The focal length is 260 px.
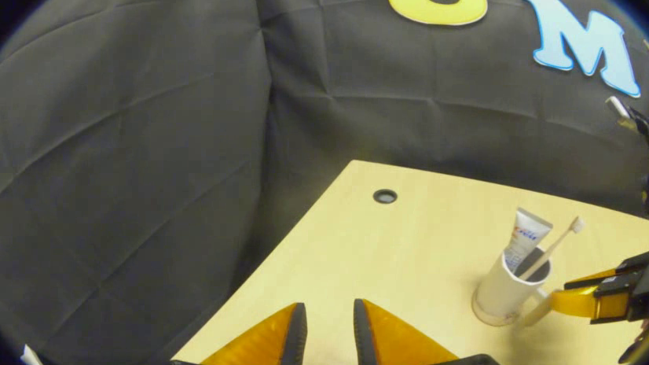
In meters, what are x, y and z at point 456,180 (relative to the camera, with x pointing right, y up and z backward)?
(0.344, 0.009, -0.587)

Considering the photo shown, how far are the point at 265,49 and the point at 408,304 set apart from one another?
3.547 feet

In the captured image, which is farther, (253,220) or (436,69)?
(253,220)

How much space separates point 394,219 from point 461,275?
0.186m

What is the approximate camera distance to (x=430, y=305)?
0.284m

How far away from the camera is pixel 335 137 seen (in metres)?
0.943

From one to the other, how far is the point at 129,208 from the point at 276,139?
2.316ft

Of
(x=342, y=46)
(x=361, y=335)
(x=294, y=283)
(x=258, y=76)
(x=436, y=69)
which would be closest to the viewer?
(x=361, y=335)

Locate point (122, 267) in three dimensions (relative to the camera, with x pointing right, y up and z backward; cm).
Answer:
(-63.1, -28.9, -53.9)

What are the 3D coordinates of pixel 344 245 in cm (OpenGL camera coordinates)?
(3.5, -12.6, -42.2)

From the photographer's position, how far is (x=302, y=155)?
106.4 centimetres

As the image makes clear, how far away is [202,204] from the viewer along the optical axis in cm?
81.7

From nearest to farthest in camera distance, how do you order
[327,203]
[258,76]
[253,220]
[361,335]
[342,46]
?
1. [361,335]
2. [327,203]
3. [342,46]
4. [258,76]
5. [253,220]

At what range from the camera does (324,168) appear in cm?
104.4

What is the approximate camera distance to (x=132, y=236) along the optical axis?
0.582 metres

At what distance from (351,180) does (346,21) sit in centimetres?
61.2

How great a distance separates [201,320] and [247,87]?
1116 mm

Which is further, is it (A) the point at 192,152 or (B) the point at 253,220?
(B) the point at 253,220

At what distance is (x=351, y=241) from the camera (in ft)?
1.405

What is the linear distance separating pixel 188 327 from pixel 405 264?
960 millimetres

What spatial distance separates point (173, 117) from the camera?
664mm

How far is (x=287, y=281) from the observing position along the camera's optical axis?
14.28 inches

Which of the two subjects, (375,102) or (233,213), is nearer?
(375,102)
